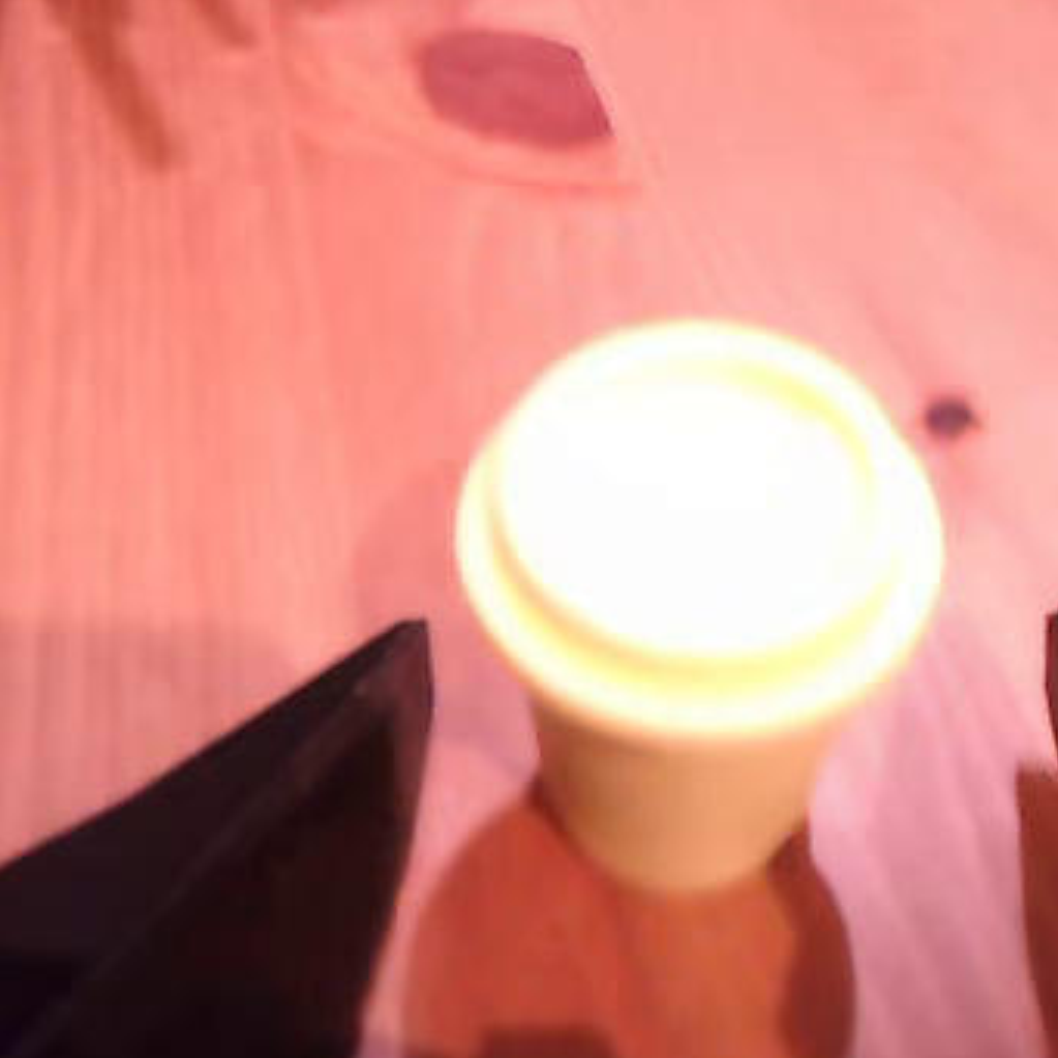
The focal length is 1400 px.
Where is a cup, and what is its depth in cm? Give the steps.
Location: (699, 529)
Endpoints: (475, 457), (855, 703)
Apparent span = √((855 - 475)² + (703 - 457)²) = 453 px
Actual span ≈ 3.4 cm
Depth = focal length × actual span / apparent span = 1400 × 3.4 / 453 = 10.5 cm
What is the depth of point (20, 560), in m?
0.148
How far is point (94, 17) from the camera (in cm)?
22.7
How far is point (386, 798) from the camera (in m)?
0.113
